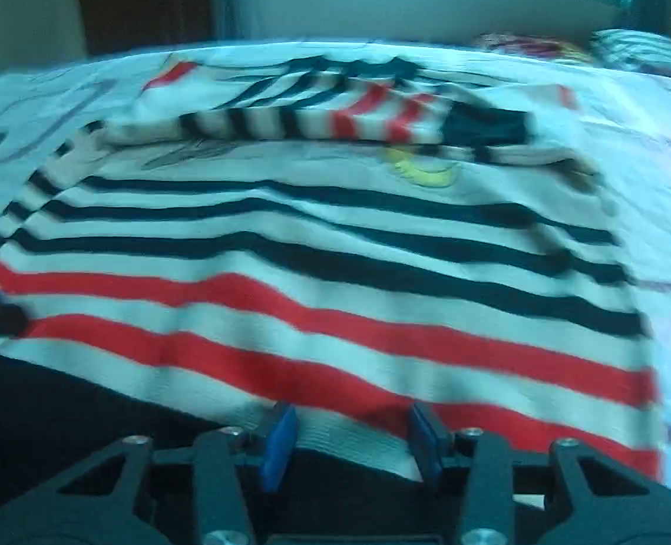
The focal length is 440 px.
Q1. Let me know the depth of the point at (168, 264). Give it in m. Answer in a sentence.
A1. The range from the camera to the point at (168, 264) is 0.224 m.

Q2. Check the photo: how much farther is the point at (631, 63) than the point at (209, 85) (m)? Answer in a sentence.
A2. The extra depth of the point at (631, 63) over the point at (209, 85) is 0.754 m.

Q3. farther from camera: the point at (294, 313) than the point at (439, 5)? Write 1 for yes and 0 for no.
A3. 0

